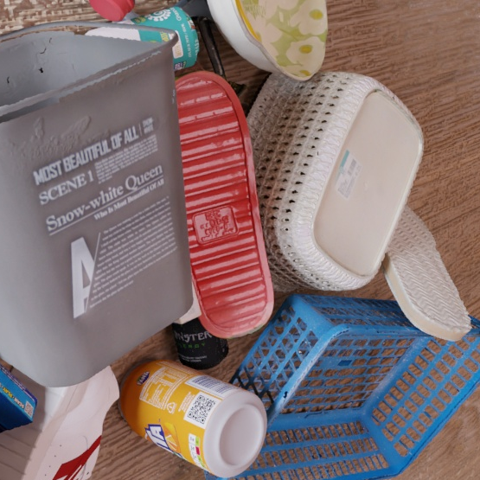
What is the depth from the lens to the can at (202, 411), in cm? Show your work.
Edge pixels: (124, 380), (261, 449)
Actual span parallel to the image plane ≈ 14.6 cm
Apparent span = √((261 - 124)² + (449 - 380)²) = 153 px
Focal length ≈ 790 px
Depth = focal length · actual span / apparent span = 790 · 14.6 / 153 = 75.4 cm
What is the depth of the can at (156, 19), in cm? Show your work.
Edge pixels: (94, 28), (190, 67)
Actual span parallel to the image plane ≈ 9.2 cm
Apparent span = √((190 - 94)² + (67 - 28)²) = 104 px
Depth = focal length · actual span / apparent span = 790 · 9.2 / 104 = 69.9 cm
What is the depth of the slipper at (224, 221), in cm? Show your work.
Edge pixels: (200, 71), (240, 337)
Actual span parallel to the image plane ≈ 25.2 cm
Apparent span = √((240 - 200)² + (337 - 71)²) = 269 px
Depth = focal length · actual span / apparent span = 790 · 25.2 / 269 = 74.0 cm
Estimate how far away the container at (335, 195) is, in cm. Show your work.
Edge pixels: (337, 72), (337, 292)
Actual span parallel to the image plane ≈ 23.4 cm
Apparent span = 292 - 72 = 220 px
Depth = focal length · actual span / apparent span = 790 · 23.4 / 220 = 84.0 cm
